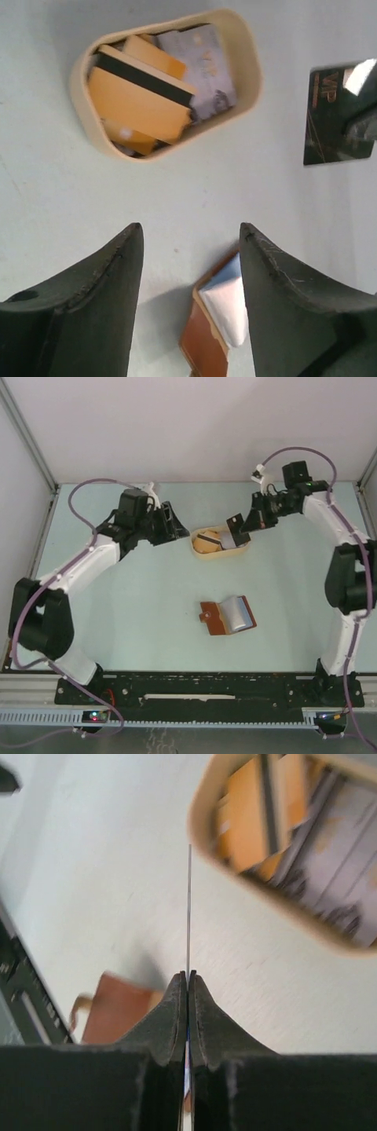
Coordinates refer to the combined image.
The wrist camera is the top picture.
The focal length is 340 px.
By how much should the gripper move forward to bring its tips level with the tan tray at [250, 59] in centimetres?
24.7
